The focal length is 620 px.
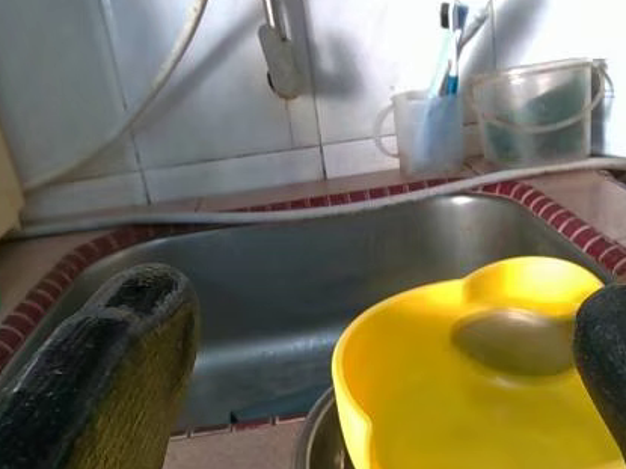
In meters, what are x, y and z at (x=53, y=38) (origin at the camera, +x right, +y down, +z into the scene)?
(-0.254, -0.193, 0.609)

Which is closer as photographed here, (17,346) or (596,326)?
(596,326)

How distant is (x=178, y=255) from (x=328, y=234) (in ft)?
0.477

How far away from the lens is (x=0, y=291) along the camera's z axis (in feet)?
1.569

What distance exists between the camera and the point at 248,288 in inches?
23.65

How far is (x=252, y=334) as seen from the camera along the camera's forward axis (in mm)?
611

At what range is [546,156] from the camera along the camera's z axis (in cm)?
54.8

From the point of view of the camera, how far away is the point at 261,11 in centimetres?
61.1

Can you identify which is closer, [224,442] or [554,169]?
[224,442]

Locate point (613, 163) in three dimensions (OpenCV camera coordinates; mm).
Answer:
(286, -68, 556)

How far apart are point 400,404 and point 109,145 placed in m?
0.516

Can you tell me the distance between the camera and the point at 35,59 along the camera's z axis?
61.4 centimetres

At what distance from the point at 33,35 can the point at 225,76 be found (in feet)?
0.615

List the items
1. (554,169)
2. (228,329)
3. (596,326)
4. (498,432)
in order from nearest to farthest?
(596,326)
(498,432)
(554,169)
(228,329)

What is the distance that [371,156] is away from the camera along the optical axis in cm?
66.4

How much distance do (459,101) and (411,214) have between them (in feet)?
0.392

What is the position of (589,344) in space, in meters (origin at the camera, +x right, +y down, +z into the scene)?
(0.043, 0.017, 0.091)

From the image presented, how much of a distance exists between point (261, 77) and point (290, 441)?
0.451 m

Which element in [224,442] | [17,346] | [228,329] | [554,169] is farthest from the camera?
[228,329]

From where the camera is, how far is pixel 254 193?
25.47 inches

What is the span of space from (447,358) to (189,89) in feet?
1.580

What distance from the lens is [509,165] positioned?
0.561 meters
